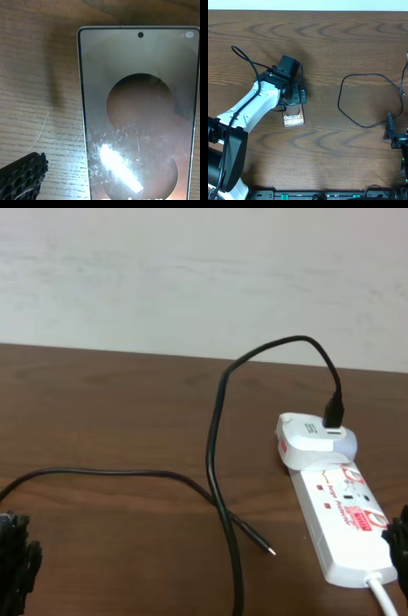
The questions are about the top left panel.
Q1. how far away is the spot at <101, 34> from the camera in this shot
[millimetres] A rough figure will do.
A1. 116 mm

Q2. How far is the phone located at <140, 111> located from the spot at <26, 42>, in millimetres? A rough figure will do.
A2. 86 mm

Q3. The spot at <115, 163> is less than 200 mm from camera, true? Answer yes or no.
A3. yes

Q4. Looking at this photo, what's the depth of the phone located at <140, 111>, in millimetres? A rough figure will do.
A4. 127 mm

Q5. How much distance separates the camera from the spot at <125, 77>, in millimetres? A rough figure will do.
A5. 122 mm

